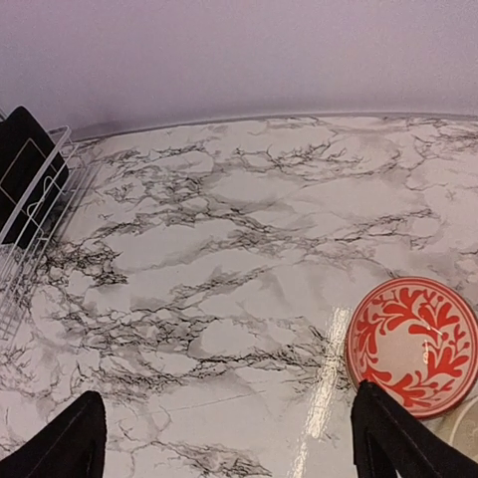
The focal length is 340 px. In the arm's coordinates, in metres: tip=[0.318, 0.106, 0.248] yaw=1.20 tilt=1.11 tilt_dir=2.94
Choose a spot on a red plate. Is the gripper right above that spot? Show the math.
Red plate: at (413, 336)
Going straight down, the gripper lands at: (309, 435)
Error right in the image: about 0.107 m
Error up in the image: about 0.070 m
Image right, in the arm's axes = (cos(yaw), sin(yaw)) = (cos(1.20), sin(1.20)) = (0.362, 0.932)
Image up, in the arm's axes = (-sin(yaw), cos(yaw)) = (-0.932, 0.362)
Move = error right * image right + error up * image up = 0.107 * (0.362, 0.932) + 0.070 * (-0.932, 0.362) = (-0.027, 0.125) m
New position = tip + move = (0.318, 0.106) + (-0.027, 0.125) = (0.291, 0.231) m
Distance to move = sqrt((-0.027)^2 + 0.125^2) = 0.128 m
Lined up (within 0.02 m)? 0.128 >= 0.02, so no
